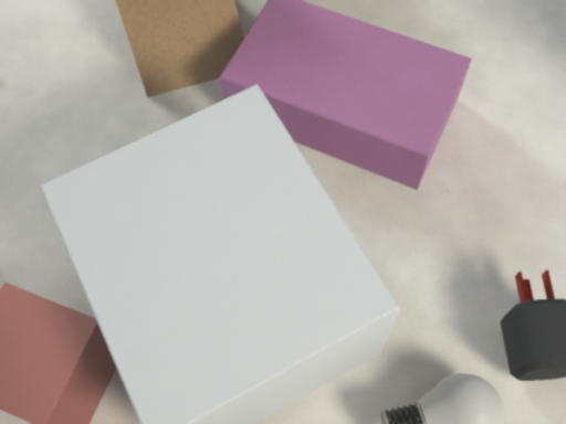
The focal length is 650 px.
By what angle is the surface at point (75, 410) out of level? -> 90 deg
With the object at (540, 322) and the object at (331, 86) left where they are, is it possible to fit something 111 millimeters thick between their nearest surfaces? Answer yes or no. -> no
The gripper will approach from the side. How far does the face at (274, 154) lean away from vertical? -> 90 deg
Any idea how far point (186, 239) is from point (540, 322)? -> 159 millimeters
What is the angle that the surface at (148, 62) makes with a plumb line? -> 36 deg
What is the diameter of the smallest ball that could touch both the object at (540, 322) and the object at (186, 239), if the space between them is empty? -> 58 millimeters
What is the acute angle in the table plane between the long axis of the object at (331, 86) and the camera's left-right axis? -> 26 deg
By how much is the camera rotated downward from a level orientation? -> 65 deg
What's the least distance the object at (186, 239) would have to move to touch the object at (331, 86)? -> 21 millimeters
